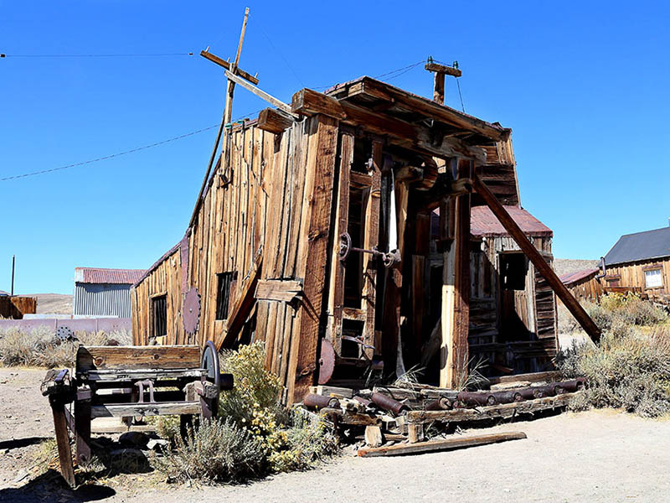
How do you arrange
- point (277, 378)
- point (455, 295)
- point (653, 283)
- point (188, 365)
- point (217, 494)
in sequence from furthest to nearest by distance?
point (653, 283) > point (455, 295) > point (277, 378) > point (188, 365) > point (217, 494)

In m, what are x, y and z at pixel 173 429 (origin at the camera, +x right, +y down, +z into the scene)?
(-1.82, 2.01, 6.75)

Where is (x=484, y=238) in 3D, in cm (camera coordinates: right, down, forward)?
(323, -28, 1288)

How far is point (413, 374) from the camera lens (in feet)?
30.7

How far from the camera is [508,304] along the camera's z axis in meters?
13.2

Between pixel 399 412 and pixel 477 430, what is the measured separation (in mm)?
1463

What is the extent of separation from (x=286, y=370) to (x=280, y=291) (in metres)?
1.08

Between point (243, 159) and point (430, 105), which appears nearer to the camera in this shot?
point (430, 105)

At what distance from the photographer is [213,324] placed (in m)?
11.2

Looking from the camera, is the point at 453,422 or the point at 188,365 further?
the point at 453,422

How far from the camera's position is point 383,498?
5.07 meters

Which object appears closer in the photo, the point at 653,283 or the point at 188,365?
the point at 188,365

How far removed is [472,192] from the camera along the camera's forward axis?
9656 millimetres

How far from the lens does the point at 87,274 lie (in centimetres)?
3816

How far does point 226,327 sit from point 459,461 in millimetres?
4613

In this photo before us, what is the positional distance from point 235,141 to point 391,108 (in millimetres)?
3922

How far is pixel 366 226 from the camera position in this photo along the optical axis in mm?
8586

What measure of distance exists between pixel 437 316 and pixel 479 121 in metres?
3.63

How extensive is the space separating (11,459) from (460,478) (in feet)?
15.1

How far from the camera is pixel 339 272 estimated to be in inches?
322

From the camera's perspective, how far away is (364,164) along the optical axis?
898cm

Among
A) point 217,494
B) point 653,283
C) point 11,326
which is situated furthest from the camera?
point 653,283

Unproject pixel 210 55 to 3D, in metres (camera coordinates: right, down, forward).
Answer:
(-2.93, -4.60, 14.05)
